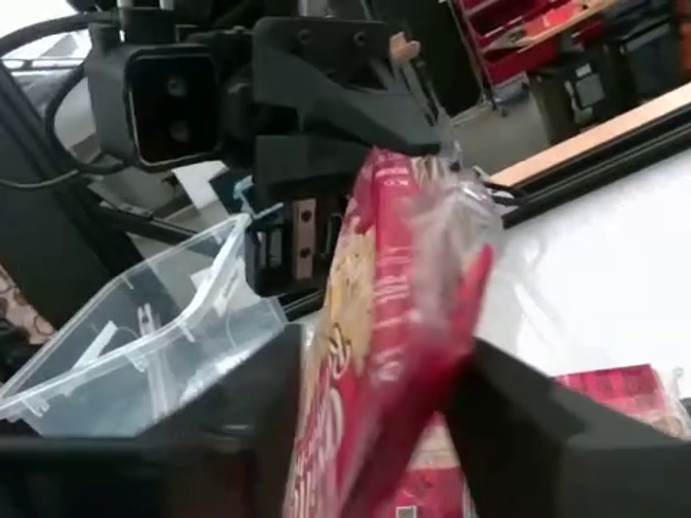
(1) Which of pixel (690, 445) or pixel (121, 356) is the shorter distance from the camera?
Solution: Pixel (690, 445) is closest.
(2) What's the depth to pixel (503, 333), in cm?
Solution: Close to 37.1 cm.
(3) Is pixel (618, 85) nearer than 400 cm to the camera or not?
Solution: yep
